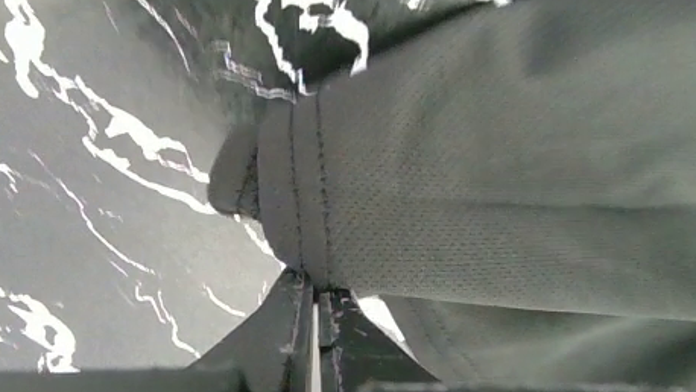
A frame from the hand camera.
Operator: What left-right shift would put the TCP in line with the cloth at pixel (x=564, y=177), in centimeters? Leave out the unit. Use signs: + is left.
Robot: -6.4
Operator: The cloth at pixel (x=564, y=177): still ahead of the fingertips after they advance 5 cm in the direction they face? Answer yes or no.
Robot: no
